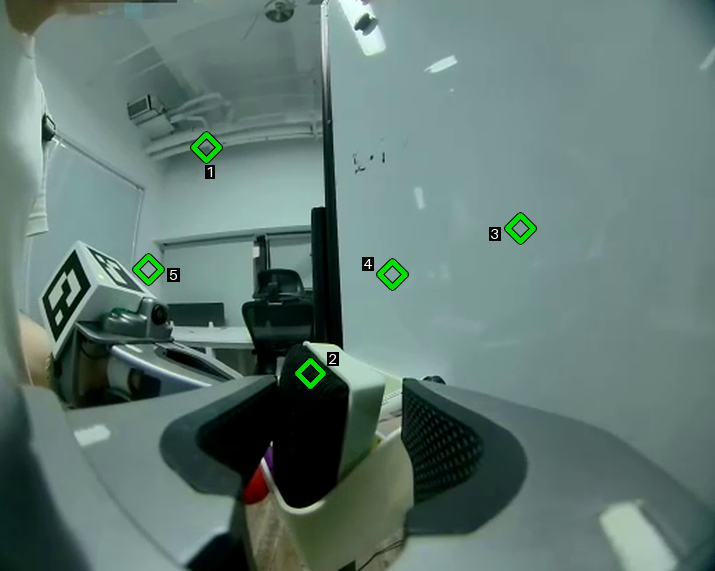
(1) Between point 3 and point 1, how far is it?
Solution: 308.9 cm
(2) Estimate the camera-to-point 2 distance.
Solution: 8.2 cm
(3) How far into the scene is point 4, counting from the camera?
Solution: 15.6 cm
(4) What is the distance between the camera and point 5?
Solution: 183.8 cm
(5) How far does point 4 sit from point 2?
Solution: 9.8 cm
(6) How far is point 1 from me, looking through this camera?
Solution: 187.5 cm
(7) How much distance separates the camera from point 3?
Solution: 8.5 cm
